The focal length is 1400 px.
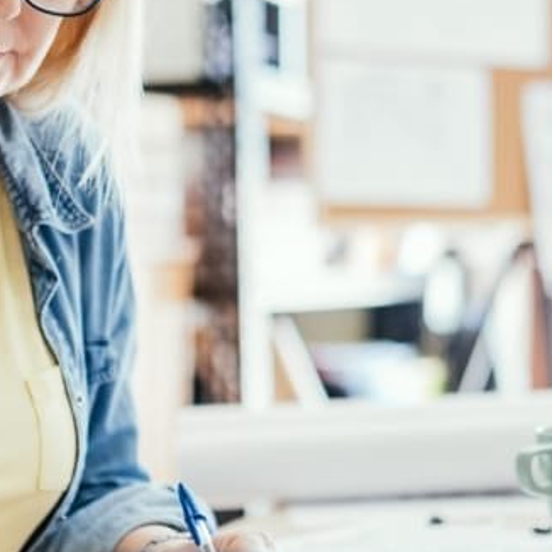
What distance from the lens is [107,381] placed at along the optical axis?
44.6 inches

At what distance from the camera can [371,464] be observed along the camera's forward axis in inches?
51.5

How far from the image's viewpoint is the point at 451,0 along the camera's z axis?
2491 millimetres

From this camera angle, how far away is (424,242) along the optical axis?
381 centimetres

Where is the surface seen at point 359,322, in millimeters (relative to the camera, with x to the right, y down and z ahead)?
(206, 114, 3430)

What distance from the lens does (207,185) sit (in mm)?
2452

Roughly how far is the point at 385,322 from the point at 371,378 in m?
0.28

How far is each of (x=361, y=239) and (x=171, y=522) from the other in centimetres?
278

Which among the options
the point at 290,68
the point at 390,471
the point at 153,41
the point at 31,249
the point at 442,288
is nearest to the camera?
the point at 31,249

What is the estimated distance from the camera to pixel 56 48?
1132mm

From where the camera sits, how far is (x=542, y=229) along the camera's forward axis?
2.53 meters

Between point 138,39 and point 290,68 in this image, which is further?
point 290,68

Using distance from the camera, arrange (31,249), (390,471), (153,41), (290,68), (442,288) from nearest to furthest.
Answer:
(31,249) → (390,471) → (153,41) → (290,68) → (442,288)

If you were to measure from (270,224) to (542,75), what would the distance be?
1.14m

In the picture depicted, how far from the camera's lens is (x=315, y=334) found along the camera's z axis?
3.30m

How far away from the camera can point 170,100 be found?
9.53 feet

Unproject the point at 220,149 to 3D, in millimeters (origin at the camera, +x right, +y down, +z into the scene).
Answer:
(-94, -217, 2413)

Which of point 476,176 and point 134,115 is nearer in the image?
point 134,115

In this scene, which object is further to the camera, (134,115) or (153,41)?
(153,41)

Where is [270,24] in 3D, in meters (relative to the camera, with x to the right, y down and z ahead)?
(-0.01, -0.50, 2.80)

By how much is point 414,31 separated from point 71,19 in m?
1.43

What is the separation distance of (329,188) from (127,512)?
1.45 m

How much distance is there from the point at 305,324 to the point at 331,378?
0.49 ft
